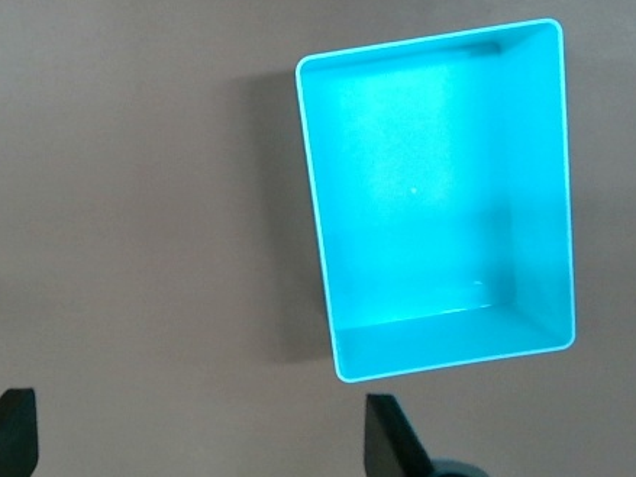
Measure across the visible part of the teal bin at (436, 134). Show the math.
Actual size ≈ 24.9 cm
Edge pixels: (316, 218), (569, 184)
Apparent size = √((569 - 316)² + (218 - 184)²) = 255 px
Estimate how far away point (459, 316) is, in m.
0.63
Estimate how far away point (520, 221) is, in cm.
60.4
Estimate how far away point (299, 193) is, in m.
0.63
